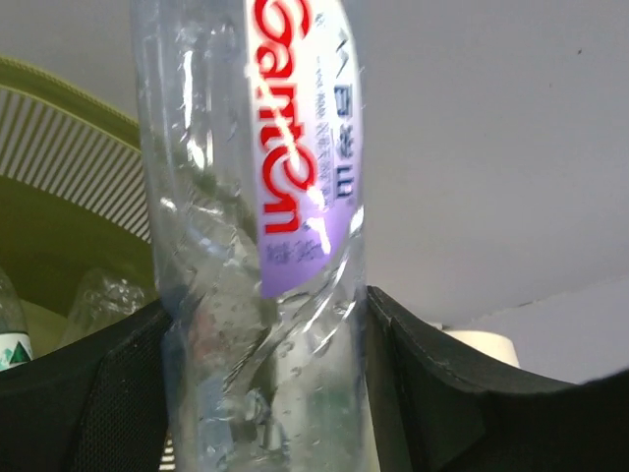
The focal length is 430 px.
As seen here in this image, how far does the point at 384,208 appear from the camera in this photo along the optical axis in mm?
503

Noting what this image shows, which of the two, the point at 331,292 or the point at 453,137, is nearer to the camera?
the point at 331,292

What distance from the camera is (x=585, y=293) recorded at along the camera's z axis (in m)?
0.83

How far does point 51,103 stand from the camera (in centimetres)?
23.7

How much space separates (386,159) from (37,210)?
1.004 ft

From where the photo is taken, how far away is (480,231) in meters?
0.58

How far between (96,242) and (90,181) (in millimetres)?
67

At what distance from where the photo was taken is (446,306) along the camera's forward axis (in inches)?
34.32

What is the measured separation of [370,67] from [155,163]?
0.862 ft

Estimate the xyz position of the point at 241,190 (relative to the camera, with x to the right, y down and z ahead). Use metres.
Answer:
(-0.015, -0.009, 0.087)

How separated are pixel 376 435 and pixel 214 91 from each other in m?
0.10

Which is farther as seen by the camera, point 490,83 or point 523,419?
point 490,83

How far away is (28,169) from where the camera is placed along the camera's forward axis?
0.28 meters

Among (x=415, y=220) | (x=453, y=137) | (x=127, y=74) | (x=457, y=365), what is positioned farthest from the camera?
(x=415, y=220)

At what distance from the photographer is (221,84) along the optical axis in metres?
0.08

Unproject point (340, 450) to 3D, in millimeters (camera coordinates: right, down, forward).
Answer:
(6, 52, 102)

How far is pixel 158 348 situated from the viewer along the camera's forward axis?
0.11m
